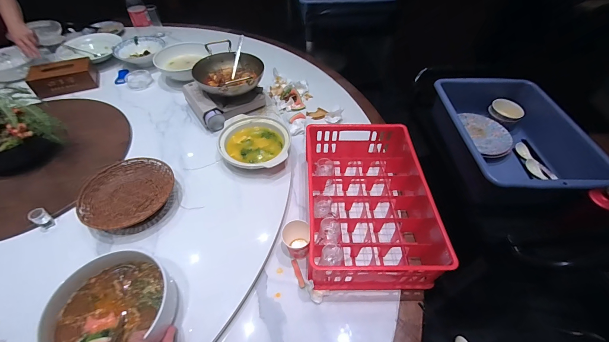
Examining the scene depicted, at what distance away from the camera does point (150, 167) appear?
850 mm

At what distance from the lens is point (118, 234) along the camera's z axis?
0.762 m

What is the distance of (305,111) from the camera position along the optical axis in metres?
1.166

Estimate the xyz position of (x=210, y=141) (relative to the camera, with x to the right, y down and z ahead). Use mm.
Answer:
(-331, -106, 994)

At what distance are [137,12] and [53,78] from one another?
0.527 m

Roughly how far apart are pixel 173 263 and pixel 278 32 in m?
1.967

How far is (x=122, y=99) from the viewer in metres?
1.149

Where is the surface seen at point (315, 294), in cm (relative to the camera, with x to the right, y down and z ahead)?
(2.7, 29.8, 68.2)

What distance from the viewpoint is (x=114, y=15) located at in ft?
5.909

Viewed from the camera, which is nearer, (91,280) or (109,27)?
(91,280)

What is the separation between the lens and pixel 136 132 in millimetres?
1024

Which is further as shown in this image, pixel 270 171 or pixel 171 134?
pixel 171 134

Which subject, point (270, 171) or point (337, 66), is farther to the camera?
point (337, 66)

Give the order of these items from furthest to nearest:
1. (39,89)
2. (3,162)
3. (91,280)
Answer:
(39,89), (3,162), (91,280)

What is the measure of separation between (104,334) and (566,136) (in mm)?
1331

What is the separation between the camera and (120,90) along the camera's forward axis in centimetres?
119.4

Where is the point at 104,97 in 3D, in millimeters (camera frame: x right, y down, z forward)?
(-822, -301, 1156)

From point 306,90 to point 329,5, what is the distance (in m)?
0.500

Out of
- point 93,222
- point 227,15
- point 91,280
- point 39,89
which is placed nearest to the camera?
point 91,280

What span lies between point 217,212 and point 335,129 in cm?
44.1

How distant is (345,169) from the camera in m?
0.919

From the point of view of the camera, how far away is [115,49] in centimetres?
130.2

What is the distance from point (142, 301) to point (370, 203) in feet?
2.045
